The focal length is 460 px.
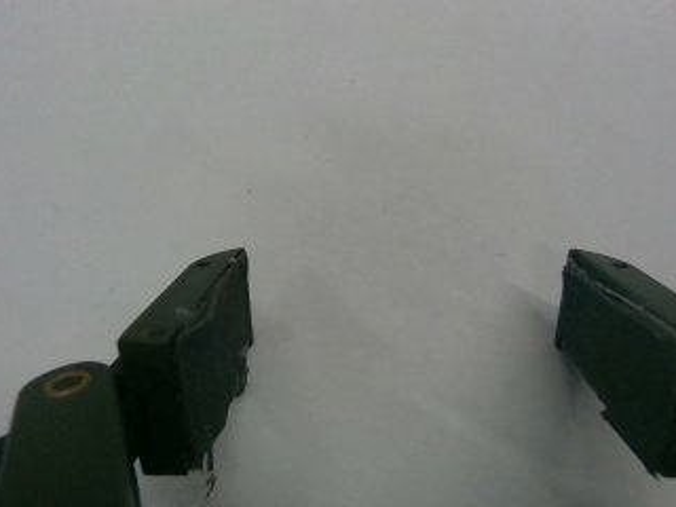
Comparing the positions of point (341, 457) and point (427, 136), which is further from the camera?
point (427, 136)

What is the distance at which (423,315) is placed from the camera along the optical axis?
0.358ft

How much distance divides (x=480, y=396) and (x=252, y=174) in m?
0.084

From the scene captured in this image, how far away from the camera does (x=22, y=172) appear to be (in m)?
0.135

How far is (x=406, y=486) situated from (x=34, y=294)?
98 mm

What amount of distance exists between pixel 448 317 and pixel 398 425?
2.8 centimetres

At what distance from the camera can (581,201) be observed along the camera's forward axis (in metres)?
0.124

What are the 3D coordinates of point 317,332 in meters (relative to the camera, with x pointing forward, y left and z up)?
(0.108, 0.004, -0.019)

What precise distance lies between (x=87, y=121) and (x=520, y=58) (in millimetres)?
142

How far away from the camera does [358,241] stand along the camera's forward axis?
120mm

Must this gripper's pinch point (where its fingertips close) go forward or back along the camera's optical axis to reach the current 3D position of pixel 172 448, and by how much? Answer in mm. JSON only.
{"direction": "back", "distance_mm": 45}

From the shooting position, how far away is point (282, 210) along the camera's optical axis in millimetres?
125

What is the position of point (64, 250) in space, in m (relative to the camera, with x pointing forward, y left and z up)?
(0.122, 0.070, 0.001)

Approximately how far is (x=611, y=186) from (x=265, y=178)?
9.9 cm

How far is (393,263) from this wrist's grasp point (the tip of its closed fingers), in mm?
6

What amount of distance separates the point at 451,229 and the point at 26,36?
161 millimetres

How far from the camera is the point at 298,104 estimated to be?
0.477 ft

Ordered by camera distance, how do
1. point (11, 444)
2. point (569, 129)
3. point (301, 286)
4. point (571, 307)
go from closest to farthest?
point (11, 444), point (571, 307), point (301, 286), point (569, 129)

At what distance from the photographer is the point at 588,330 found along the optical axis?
7.9 cm

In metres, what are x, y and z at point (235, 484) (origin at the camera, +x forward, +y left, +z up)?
(0.093, 0.020, -0.047)

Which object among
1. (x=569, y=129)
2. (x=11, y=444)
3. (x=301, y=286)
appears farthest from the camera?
(x=569, y=129)

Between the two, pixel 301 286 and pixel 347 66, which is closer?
pixel 301 286

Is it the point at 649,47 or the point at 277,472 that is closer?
the point at 277,472

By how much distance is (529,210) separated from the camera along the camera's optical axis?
0.123 m

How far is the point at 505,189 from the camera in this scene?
0.415 feet

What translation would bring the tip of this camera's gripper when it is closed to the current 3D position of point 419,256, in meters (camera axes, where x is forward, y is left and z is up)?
(0.005, -0.005, 0.006)

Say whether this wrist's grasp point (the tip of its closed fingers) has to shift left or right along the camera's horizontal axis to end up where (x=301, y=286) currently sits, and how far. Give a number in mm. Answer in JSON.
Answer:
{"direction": "left", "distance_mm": 25}
